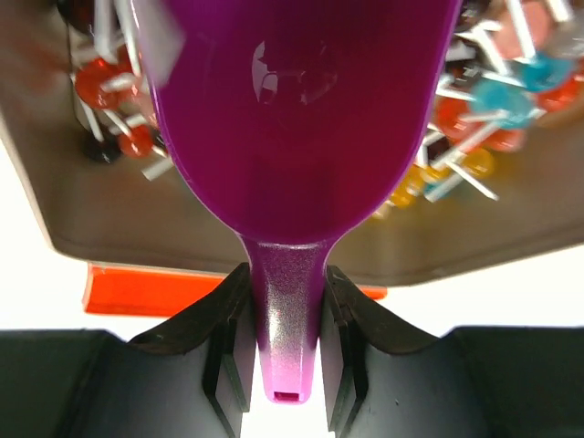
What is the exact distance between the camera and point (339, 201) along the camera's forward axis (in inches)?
3.32

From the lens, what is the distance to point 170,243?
0.158 meters

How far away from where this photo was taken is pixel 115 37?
0.107m

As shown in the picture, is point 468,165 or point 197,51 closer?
point 197,51

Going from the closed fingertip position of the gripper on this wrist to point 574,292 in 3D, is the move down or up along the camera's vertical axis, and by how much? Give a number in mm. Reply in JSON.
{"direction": "down", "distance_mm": 73}

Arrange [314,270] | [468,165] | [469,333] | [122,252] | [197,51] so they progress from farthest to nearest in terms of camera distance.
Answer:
[468,165] → [122,252] → [314,270] → [197,51] → [469,333]

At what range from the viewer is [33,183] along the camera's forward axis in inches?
4.57

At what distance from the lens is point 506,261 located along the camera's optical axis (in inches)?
6.50

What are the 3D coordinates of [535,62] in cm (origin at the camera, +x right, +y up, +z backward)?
(8.2, 5.2, -11.8)

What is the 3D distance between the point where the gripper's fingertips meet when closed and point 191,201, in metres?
0.056

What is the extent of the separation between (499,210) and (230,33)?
0.508ft

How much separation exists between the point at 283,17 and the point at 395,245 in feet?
0.551

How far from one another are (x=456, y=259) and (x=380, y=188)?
12.8cm

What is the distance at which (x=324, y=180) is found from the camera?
0.277ft

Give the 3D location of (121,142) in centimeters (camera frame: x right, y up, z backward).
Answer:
(-6.9, 3.1, -14.6)

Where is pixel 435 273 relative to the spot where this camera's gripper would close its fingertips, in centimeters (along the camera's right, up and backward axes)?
(8.3, -1.2, -4.6)

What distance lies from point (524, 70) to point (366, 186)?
8.6cm

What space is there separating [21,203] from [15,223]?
48 mm

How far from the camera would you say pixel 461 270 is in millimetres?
184

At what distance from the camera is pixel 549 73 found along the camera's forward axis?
121mm

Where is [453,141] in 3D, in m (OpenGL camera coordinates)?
(0.072, 0.033, -0.157)

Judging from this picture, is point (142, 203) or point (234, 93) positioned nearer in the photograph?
point (234, 93)

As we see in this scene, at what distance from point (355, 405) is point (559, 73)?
12.6 centimetres

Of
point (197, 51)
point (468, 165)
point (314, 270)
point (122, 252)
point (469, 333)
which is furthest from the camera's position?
point (468, 165)

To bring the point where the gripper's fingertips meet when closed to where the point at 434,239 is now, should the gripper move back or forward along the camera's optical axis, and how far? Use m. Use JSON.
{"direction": "forward", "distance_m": 0.051}

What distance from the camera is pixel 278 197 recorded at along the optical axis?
0.086 meters

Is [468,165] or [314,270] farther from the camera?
[468,165]
